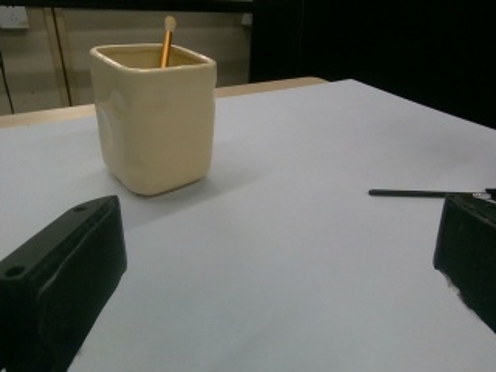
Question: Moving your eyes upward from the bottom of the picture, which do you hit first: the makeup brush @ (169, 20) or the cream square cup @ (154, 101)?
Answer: The cream square cup.

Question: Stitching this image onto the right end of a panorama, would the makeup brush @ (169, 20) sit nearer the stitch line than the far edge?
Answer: Yes.

